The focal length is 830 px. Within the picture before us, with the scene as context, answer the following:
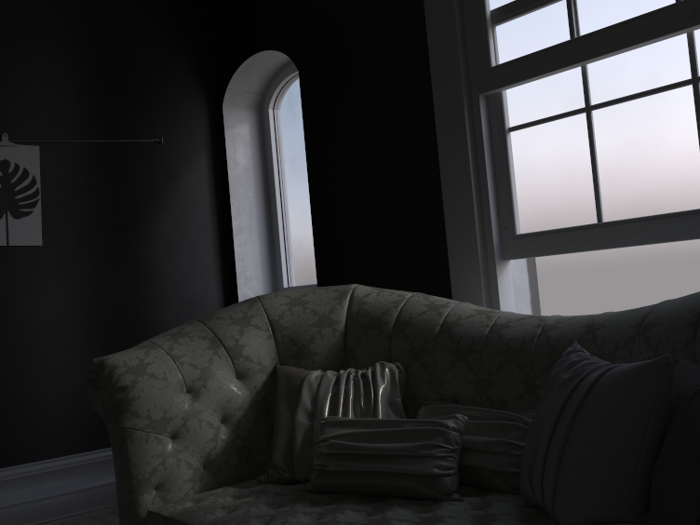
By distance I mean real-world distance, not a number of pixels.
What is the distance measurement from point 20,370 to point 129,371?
5.91 ft

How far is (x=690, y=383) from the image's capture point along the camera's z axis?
2.08 metres

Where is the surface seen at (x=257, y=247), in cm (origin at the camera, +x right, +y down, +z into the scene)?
(-61, -10, 542)

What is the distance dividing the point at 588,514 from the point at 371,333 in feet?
4.31

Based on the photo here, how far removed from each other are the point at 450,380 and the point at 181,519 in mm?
1035

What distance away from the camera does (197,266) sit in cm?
522

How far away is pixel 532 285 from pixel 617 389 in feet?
6.08

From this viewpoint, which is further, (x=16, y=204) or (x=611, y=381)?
(x=16, y=204)

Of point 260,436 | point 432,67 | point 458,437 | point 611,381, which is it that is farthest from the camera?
point 432,67

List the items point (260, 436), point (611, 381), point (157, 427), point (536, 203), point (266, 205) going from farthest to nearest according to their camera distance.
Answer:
point (266, 205) → point (536, 203) → point (260, 436) → point (157, 427) → point (611, 381)

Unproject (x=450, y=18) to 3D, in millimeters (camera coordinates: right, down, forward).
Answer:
(442, -1074, 3645)

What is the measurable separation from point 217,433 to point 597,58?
2.01 m

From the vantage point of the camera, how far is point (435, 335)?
3076mm

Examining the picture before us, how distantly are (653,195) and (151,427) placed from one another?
2.01 metres

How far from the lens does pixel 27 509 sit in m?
4.37

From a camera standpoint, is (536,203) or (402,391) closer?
(402,391)

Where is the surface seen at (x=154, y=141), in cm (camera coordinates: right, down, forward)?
(-122, -75, 509)

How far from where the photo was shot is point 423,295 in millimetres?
3331

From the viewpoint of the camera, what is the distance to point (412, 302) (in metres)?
3.26

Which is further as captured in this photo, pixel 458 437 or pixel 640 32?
pixel 640 32

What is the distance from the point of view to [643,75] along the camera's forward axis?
122 inches

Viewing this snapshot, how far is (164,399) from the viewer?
2.96 metres

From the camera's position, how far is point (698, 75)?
295 cm
